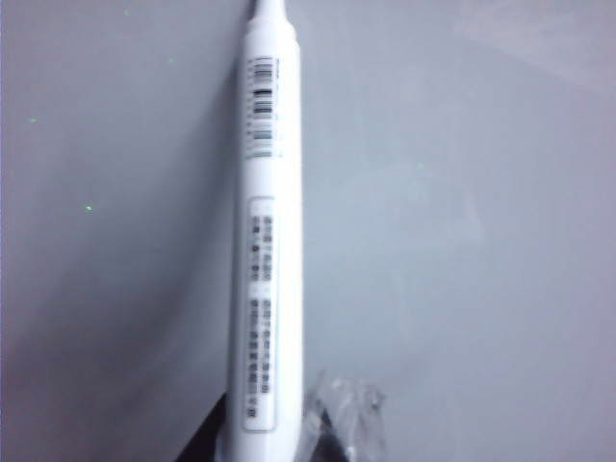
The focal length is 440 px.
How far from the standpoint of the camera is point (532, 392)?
7.51 inches

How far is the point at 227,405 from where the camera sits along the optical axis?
91 mm

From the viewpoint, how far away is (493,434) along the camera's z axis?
0.665 feet

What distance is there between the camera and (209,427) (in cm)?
8.5

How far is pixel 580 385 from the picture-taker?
0.619 feet

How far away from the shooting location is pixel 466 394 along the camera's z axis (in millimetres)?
191

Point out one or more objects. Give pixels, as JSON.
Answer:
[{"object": "marker pen", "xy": [268, 242]}]
